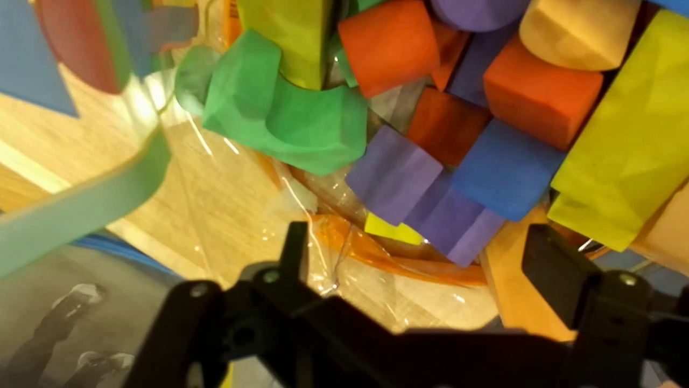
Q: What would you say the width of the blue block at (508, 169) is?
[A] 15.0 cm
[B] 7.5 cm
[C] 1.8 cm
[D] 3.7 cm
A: D
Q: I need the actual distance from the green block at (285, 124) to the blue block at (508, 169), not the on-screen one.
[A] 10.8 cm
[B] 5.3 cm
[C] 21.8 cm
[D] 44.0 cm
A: A
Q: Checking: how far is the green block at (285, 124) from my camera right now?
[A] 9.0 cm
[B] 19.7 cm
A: B
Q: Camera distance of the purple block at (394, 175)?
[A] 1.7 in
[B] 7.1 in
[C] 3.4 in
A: B
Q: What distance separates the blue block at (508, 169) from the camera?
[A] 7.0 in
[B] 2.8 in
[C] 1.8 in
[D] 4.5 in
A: A
